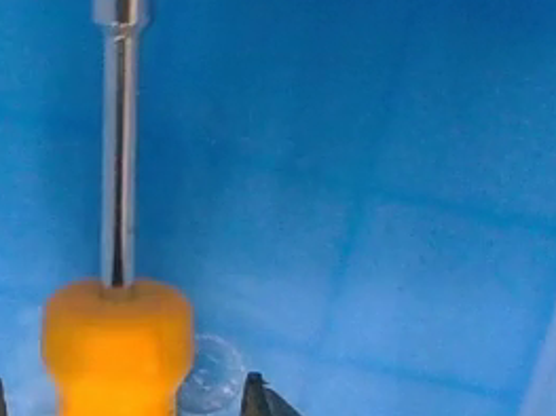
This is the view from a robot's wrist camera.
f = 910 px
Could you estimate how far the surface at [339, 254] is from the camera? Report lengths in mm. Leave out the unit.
177
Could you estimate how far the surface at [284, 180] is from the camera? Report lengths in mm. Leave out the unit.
173
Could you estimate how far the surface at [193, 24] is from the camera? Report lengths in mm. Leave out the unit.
167
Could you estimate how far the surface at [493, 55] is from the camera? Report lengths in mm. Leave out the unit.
174
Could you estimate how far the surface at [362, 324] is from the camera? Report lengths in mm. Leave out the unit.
180
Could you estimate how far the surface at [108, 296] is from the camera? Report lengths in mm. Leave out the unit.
146
